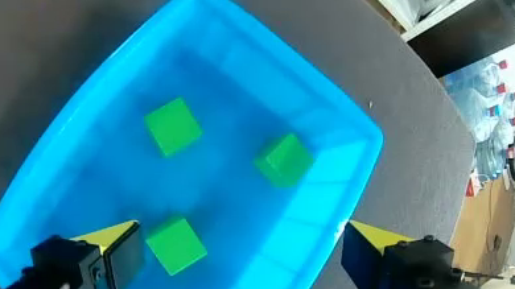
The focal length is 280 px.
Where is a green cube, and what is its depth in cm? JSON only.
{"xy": [172, 124], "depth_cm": 17.3}
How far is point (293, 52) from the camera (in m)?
0.175
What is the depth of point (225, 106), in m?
0.217
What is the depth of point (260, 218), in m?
0.207
